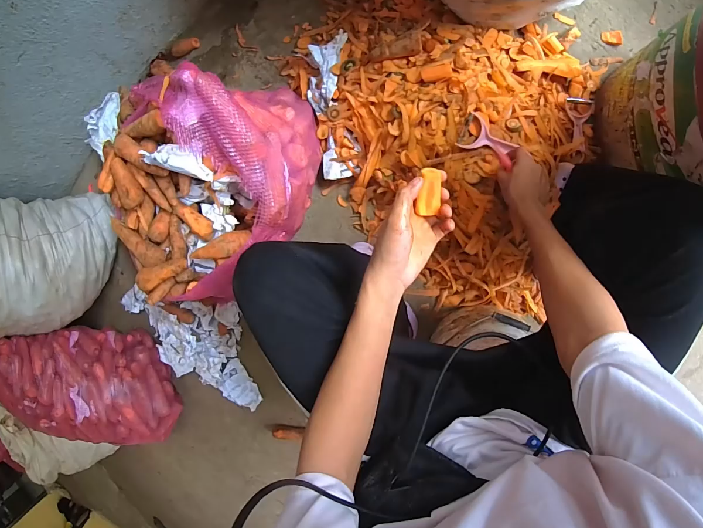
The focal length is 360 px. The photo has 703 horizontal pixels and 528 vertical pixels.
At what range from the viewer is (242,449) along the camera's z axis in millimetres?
1061

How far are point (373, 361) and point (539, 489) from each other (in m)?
0.213

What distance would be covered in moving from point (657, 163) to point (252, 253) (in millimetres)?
568

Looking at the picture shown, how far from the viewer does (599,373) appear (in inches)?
9.19

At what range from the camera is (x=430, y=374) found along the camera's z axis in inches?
15.75

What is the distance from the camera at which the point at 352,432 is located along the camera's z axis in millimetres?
344

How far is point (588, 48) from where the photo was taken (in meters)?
0.529

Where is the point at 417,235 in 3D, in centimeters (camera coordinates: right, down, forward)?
(7.6, -3.3, 40.9)

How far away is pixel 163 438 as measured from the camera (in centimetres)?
94.0

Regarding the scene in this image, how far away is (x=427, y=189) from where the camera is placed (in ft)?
1.286

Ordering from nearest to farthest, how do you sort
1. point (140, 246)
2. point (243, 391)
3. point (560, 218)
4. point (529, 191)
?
point (529, 191) < point (560, 218) < point (140, 246) < point (243, 391)

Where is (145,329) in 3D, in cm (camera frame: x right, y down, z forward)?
(-67.2, 21.4, 101.6)

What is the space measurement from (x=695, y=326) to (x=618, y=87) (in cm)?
44.3

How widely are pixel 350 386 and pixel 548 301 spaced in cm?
23.0

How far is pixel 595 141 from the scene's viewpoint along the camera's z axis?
1.875 ft

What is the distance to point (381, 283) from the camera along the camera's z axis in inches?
15.09

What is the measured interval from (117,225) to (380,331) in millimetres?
595

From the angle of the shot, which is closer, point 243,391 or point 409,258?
point 409,258

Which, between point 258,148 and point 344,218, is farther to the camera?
point 344,218

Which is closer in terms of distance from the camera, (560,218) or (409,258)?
(409,258)

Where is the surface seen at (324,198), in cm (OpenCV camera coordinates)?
(-5.9, -14.1, 77.6)

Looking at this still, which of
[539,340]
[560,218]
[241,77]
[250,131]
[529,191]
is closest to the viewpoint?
[539,340]

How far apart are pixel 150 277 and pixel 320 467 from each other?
458 millimetres
